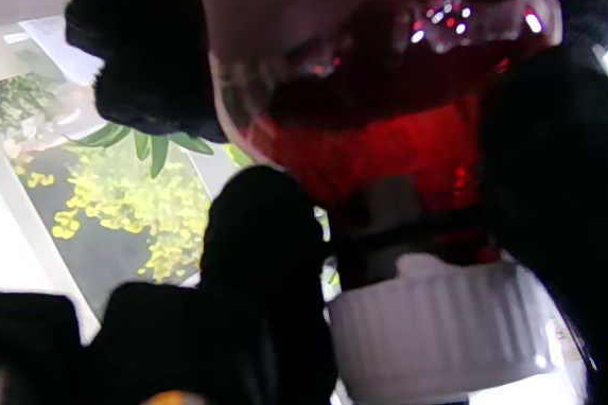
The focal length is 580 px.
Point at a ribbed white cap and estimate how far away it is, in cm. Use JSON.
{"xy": [438, 331], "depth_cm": 8.5}
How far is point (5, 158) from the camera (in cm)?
49.4
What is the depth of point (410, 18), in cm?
8.8
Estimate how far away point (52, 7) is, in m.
0.537
